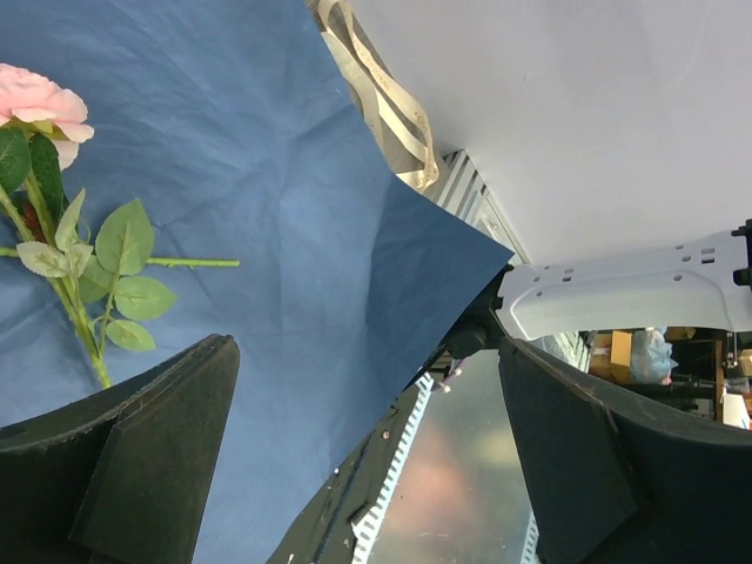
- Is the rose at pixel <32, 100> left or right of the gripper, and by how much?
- Something like 192 millimeters left.
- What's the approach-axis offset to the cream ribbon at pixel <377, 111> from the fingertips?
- Roughly 418 millimeters ahead of the tips.
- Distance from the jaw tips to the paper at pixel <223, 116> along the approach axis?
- The paper at pixel <223, 116> is 296 millimeters ahead.
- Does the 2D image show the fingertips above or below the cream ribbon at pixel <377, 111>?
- The fingertips appear below the cream ribbon at pixel <377, 111> in the 2D image.
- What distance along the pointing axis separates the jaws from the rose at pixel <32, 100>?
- Something like 168 millimeters.
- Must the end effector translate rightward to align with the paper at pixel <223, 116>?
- nope
